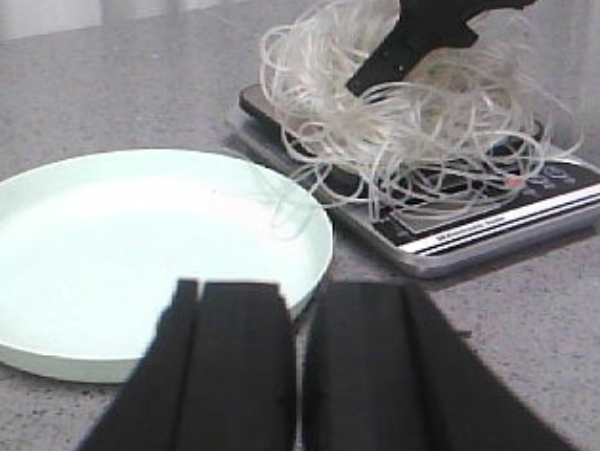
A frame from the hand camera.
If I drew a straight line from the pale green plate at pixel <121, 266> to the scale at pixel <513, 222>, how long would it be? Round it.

About 19 cm.

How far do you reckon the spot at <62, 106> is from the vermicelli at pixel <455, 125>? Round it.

About 29 cm.

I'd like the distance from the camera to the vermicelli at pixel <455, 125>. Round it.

About 48 cm.

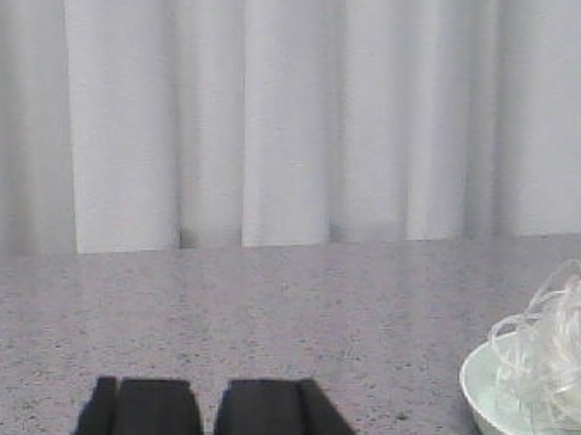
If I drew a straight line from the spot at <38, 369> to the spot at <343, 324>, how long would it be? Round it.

About 19 cm.

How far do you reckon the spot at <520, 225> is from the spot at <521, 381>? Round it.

About 39 cm.

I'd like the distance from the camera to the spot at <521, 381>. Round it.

About 40 cm.

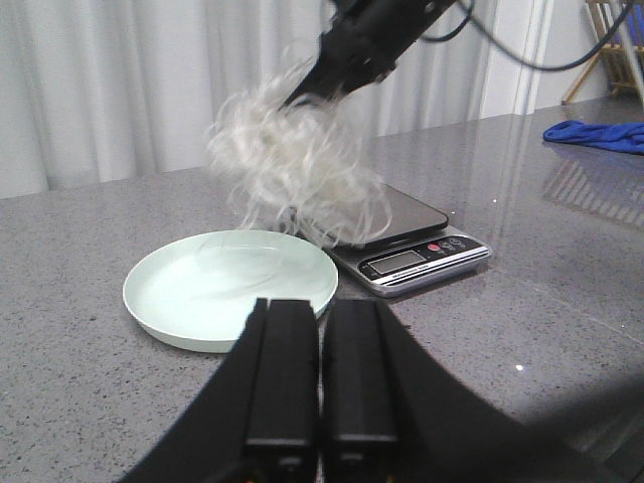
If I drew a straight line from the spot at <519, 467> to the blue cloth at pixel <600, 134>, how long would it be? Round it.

About 104 cm.

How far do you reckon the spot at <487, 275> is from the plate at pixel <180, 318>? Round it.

About 29 cm.

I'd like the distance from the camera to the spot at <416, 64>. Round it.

About 102 cm.

